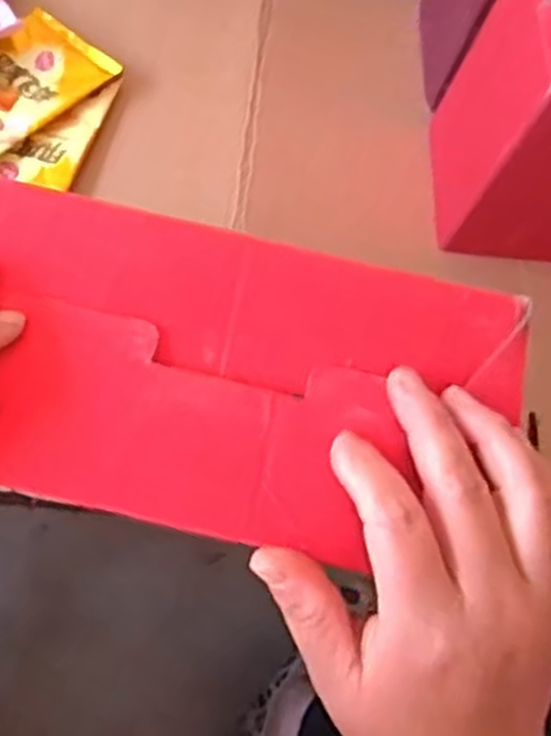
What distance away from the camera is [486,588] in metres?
0.310

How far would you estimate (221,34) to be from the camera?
0.682 meters

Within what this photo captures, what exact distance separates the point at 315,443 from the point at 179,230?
10.1cm

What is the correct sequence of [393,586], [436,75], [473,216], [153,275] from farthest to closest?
[436,75]
[473,216]
[153,275]
[393,586]

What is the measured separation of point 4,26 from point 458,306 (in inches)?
17.34

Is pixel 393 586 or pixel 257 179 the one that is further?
pixel 257 179

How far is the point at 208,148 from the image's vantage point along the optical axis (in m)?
0.642

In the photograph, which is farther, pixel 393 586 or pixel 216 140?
pixel 216 140

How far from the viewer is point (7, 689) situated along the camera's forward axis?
0.935 meters

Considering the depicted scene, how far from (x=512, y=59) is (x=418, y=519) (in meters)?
0.351

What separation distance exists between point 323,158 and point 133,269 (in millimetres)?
358

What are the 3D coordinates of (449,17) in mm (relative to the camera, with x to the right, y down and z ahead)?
(136, -276, 662)

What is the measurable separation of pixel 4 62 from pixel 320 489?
1.565ft

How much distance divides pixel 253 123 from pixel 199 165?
0.202 ft

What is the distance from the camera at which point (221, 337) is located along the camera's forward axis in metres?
0.343

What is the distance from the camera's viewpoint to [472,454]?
329 millimetres

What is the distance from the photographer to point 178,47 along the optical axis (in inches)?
26.26

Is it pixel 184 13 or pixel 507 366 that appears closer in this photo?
pixel 507 366

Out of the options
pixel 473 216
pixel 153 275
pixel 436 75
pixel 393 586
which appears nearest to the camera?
pixel 393 586

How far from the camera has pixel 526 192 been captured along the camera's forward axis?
0.580 m

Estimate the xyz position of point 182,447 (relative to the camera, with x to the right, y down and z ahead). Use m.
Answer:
(-0.037, 0.031, 0.336)

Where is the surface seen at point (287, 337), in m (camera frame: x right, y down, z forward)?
(0.004, -0.013, 0.349)

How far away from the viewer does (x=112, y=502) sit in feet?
1.094
